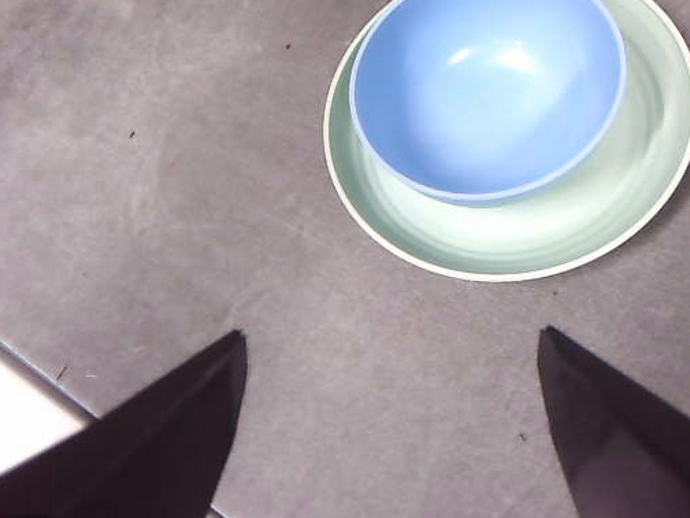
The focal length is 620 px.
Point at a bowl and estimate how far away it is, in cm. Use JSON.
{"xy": [488, 80], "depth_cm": 37.1}
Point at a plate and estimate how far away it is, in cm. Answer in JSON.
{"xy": [586, 217], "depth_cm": 32.3}
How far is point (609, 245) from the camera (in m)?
0.298
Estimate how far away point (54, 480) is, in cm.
7.3
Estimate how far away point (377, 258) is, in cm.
34.7
